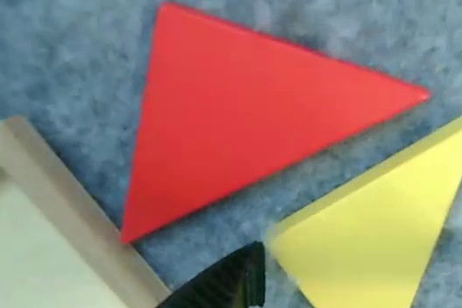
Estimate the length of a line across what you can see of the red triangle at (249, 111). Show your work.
Actual size ≈ 4.2 cm
Edge pixels: (201, 11), (277, 170)
Apparent size = √((277 - 201)² + (170 - 11)²) = 176 px
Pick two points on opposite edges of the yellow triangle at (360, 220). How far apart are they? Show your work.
Actual size ≈ 3.6 cm
Edge pixels: (314, 202), (432, 250)
Apparent size = √((432 - 314)² + (250 - 202)²) = 127 px
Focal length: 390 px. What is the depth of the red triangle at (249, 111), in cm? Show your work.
Depth = focal length × actual size / apparent size = 390 × 4.2 / 176 = 9.3 cm
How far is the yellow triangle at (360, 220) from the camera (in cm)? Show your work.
Depth = focal length × actual size / apparent size = 390 × 3.6 / 127 = 11.1 cm
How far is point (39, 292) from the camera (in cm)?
13.1
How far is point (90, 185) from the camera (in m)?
0.12
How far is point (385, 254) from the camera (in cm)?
11.4
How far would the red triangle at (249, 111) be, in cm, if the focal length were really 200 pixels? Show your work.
Depth = focal length × actual size / apparent size = 200 × 4.2 / 176 = 4.8 cm
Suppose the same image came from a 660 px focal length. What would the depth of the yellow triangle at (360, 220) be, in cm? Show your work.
Depth = focal length × actual size / apparent size = 660 × 3.6 / 127 = 18.7 cm
